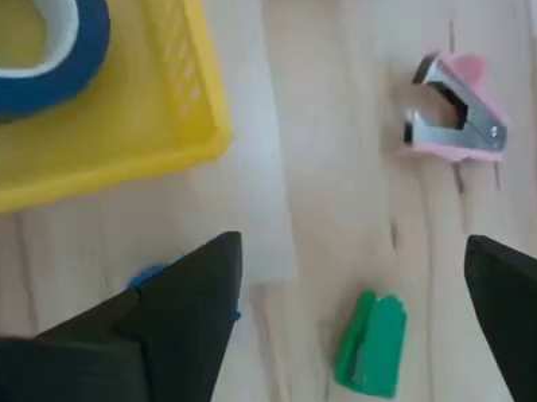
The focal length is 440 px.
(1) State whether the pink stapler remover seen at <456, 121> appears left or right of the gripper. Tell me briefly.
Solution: The answer is right.
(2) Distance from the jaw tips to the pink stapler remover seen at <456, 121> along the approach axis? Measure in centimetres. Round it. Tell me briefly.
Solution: The pink stapler remover seen at <456, 121> is 9 cm ahead.
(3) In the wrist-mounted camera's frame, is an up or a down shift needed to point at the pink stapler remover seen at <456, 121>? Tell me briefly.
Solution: Camera frame says up.
